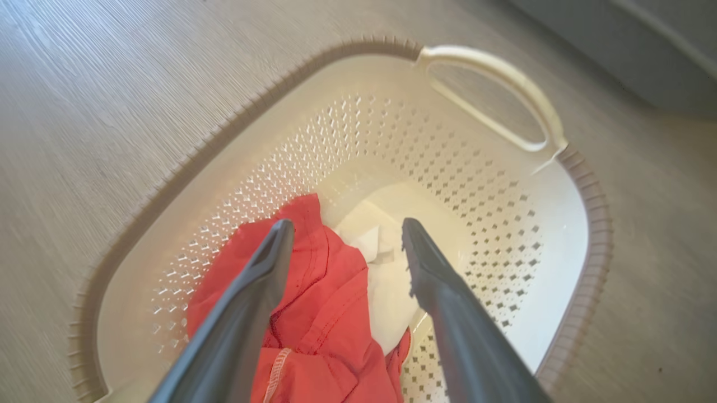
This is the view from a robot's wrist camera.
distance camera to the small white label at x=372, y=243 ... 300 mm
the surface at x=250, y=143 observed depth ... 194 mm
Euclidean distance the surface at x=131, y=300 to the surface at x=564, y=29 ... 498 mm
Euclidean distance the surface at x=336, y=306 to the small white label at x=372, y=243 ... 85 mm
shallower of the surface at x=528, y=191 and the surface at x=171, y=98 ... The surface at x=528, y=191
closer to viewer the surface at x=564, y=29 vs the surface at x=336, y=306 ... The surface at x=336, y=306
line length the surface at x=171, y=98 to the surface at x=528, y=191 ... 456 mm
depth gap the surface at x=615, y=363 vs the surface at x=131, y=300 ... 127 mm
